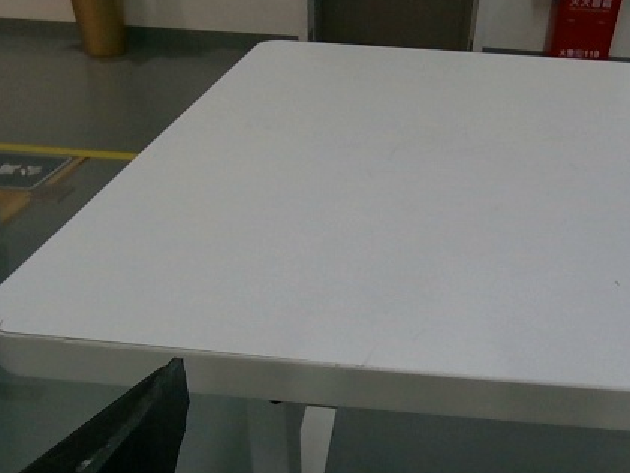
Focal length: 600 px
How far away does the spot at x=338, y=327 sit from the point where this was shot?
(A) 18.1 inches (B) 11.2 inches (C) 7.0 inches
(B)
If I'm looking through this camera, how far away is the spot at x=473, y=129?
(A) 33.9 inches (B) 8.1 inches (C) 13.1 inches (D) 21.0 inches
(D)
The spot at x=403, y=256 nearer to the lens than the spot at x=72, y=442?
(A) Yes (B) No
(B)
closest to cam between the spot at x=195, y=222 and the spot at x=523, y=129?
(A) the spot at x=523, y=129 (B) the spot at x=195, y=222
(B)
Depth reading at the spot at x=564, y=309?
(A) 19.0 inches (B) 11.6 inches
(B)
